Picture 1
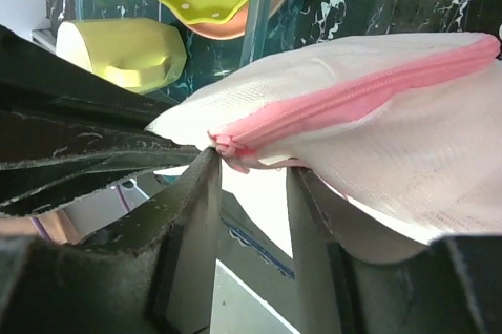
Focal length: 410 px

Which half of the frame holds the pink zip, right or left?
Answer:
right
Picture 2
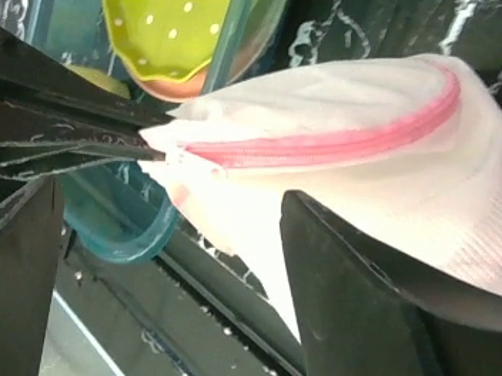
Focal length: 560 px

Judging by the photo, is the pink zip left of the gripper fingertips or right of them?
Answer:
right
